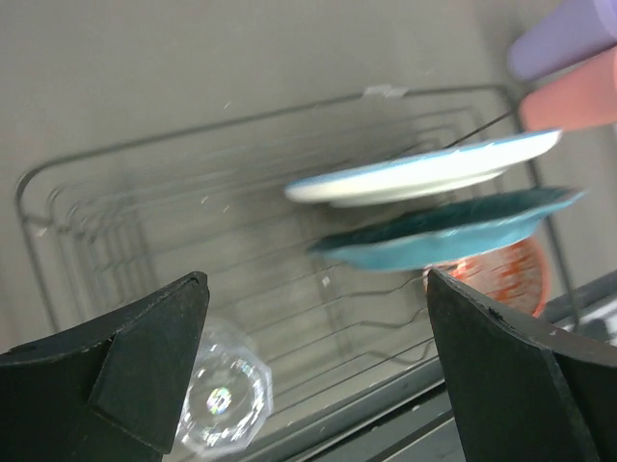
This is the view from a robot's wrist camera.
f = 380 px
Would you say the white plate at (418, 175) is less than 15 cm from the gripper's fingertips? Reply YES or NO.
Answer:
YES
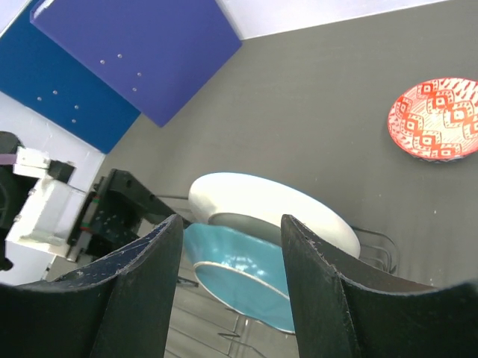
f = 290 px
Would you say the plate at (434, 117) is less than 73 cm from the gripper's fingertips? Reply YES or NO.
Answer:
YES
